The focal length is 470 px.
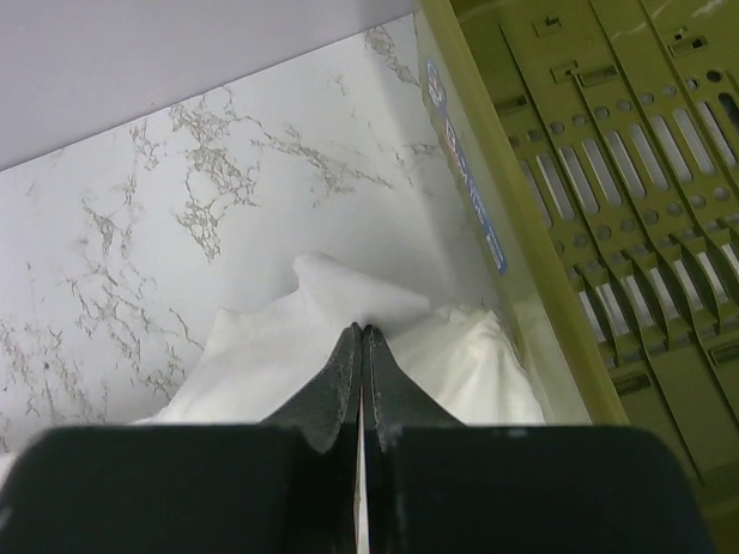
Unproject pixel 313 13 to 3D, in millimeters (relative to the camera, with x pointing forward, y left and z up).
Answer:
(340, 41, 193)

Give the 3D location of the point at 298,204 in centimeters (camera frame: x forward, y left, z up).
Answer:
(34.8, 5.3, 5.4)

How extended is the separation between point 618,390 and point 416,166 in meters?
0.20

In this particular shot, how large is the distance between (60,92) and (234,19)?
0.14 meters

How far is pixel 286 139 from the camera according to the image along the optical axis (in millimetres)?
359

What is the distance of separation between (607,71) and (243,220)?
27.7 centimetres

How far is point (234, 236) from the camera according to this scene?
351 millimetres

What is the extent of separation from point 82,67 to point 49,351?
210 mm

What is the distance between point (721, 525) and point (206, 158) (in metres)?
0.40

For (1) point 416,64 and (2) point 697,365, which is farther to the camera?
(1) point 416,64

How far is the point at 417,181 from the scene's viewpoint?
338 millimetres

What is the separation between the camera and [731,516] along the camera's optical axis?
24.6 centimetres

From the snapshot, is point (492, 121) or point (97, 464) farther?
point (492, 121)

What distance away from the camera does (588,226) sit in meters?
0.30

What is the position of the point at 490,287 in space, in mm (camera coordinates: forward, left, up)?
(317, -82, -7)

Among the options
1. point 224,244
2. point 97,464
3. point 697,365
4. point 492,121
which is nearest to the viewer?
point 97,464

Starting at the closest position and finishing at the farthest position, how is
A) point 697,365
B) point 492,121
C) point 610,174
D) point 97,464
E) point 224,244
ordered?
point 97,464 < point 492,121 < point 697,365 < point 610,174 < point 224,244

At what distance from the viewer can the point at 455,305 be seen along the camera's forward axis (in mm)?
314

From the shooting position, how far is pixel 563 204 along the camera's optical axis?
11.92 inches

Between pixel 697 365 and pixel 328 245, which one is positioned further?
pixel 328 245

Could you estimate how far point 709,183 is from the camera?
11.68 inches

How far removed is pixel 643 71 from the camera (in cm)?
31.4

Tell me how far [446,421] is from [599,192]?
0.898 ft
